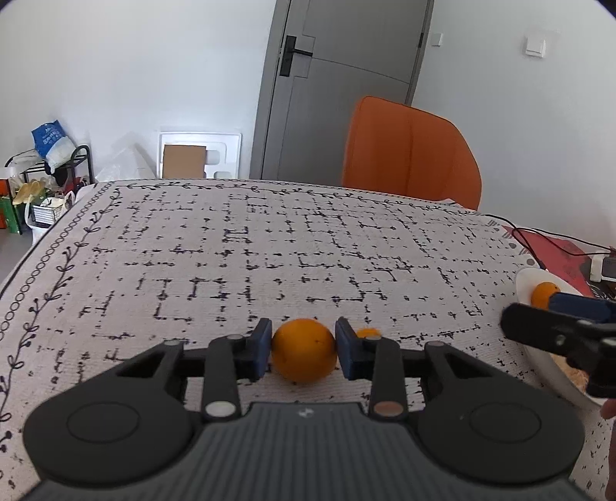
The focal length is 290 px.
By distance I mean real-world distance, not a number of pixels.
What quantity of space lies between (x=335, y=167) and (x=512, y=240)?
4.426ft

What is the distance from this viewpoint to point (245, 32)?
1.109m

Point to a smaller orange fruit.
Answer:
(368, 332)

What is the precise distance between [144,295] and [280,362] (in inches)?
4.74

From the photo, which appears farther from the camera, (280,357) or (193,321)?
(193,321)

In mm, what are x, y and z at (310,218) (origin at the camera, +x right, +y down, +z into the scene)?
(6, -44, 327)

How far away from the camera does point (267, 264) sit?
24.6 centimetres

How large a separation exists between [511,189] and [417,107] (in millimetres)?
846

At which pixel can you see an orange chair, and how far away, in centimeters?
(412, 154), 71.2 centimeters

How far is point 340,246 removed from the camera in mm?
290

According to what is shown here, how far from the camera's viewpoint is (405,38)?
1.224m

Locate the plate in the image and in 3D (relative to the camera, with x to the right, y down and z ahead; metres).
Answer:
(526, 285), at (0.247, 0.032, 0.250)

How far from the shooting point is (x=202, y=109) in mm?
1313

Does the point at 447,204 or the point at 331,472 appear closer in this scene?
the point at 331,472

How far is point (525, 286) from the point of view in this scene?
24.9 cm

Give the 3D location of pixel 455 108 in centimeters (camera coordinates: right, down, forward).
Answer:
(73.3, -72.9, 112.8)

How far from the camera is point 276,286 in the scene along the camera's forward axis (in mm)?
224

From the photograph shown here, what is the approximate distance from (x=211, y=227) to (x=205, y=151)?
132.6cm

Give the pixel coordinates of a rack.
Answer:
[50, 181]

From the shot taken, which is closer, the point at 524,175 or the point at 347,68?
the point at 524,175

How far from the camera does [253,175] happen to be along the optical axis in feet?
5.186
